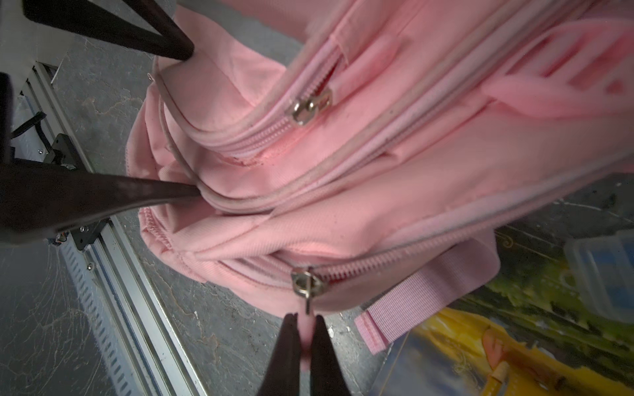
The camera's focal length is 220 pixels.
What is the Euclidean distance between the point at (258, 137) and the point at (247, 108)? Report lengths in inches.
0.5 in
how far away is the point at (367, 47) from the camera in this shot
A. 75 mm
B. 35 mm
A
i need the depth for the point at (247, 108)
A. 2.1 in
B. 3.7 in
B
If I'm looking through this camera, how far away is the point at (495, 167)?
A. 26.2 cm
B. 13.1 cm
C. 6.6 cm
C
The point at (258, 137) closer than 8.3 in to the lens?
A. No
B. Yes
B
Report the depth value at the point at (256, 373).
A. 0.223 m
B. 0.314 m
A
